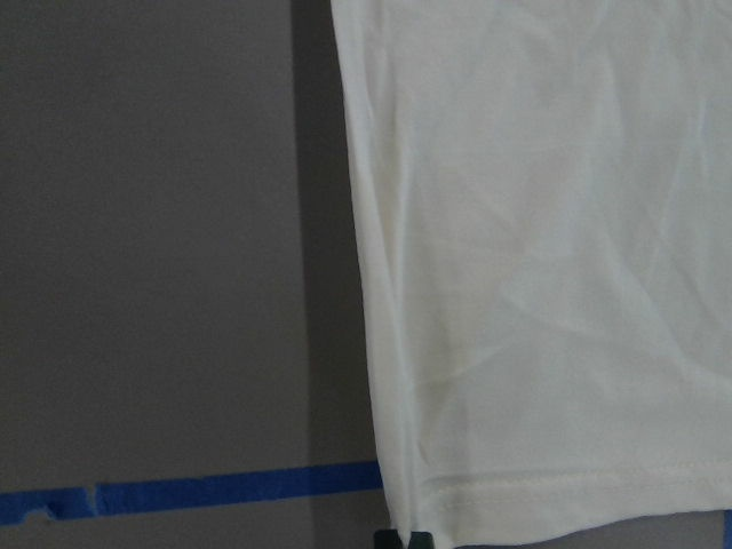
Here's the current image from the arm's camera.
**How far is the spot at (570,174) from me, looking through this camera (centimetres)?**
Estimated at 19.7 cm.

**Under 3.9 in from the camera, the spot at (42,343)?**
no

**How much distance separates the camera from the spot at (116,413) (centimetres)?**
17.0 cm from the camera.

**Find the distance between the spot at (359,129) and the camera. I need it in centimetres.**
Roughly 18.0 cm from the viewpoint.

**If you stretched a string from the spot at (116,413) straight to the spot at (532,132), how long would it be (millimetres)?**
Approximately 173 mm.

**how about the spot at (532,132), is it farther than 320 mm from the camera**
no

